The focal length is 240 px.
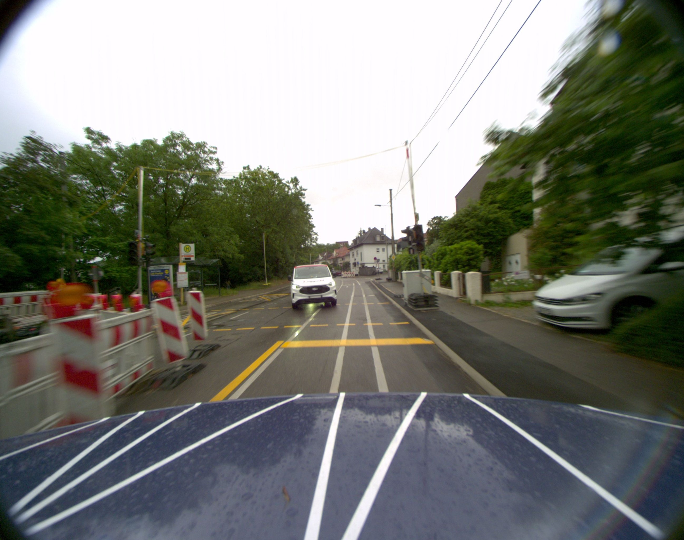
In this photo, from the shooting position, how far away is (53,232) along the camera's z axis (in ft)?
29.6

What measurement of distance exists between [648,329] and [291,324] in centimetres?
755

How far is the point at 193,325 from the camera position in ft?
15.3

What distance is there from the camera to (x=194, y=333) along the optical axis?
4.71 meters

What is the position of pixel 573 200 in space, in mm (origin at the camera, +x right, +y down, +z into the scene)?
(3295, -990, 3413)

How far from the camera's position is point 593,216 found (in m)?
4.07

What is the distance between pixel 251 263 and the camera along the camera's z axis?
32.4 m

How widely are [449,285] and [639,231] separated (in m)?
7.66

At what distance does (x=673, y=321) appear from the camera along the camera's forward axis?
3016 millimetres

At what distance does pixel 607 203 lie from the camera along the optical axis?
280 cm

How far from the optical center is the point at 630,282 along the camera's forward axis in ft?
13.6

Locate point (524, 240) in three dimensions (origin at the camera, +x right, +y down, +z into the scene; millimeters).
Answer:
(9401, -1545, 12336)

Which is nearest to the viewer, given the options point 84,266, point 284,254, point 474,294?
point 474,294

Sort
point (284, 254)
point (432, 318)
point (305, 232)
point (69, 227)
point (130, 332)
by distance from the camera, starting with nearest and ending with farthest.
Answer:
point (130, 332), point (432, 318), point (69, 227), point (284, 254), point (305, 232)

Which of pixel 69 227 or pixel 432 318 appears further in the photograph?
pixel 69 227

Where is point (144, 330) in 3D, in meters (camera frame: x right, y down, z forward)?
(-3.05, 0.93, 3.73)

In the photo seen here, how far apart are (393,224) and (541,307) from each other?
20.1 meters

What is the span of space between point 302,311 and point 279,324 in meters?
2.44

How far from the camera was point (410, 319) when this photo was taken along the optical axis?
25.3 ft

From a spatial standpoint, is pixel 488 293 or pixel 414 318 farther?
pixel 488 293

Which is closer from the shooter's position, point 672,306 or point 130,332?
point 130,332

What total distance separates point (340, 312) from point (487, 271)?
1966 centimetres

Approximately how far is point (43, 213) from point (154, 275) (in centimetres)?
479
